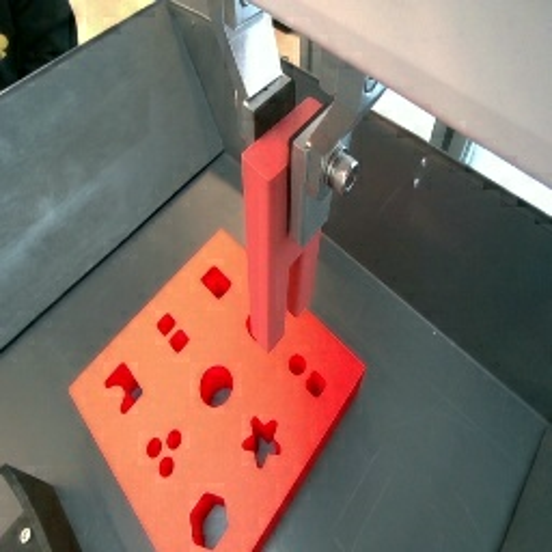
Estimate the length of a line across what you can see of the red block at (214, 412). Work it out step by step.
True size ≈ 23.3 cm
Opposite edges: (124, 327), (295, 489)
Apparent size = √((295 - 124)² + (489 - 327)²) = 236 px
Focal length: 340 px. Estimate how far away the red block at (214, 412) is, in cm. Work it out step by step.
Depth = focal length × true size / apparent size = 340 × 23.3 / 236 = 33.6 cm
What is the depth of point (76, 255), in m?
0.481
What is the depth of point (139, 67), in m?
0.528
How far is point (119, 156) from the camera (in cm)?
51.1
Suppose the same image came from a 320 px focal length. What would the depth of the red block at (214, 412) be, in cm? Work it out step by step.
Depth = focal length × true size / apparent size = 320 × 23.3 / 236 = 31.6 cm
